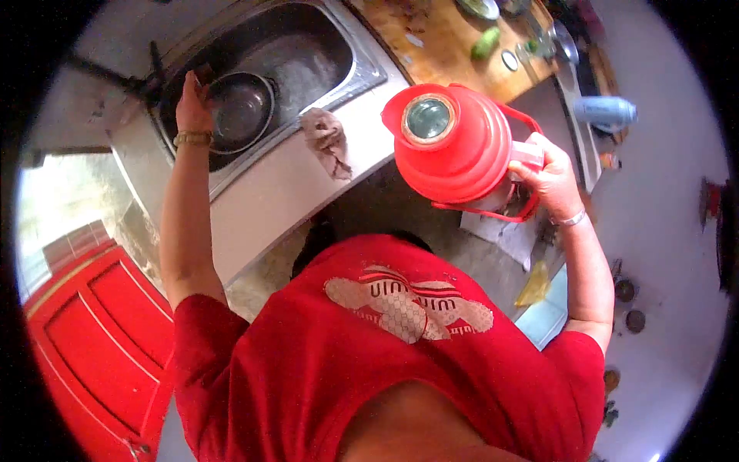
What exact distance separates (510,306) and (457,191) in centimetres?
214.1

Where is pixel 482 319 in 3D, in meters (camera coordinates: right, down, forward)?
(0.112, 0.086, 0.223)

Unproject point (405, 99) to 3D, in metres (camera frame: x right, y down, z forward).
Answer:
(0.028, -0.134, 0.197)

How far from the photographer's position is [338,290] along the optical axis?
0.232 meters

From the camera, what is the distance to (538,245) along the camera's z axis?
174.8 centimetres

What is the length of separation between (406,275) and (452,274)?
0.199 ft

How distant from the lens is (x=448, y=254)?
1.542 metres

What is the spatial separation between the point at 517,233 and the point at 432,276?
5.883ft

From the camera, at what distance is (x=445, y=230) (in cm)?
146.2

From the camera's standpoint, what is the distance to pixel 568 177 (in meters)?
0.203

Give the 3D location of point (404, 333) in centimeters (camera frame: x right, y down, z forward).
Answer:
(2.6, 8.7, 20.3)

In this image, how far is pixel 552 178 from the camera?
0.698 ft

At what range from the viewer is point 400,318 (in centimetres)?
21.5

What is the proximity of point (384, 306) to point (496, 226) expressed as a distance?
1592 mm

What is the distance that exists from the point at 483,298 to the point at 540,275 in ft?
6.885

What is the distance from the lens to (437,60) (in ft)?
1.458

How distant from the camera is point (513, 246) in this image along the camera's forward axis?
1713mm
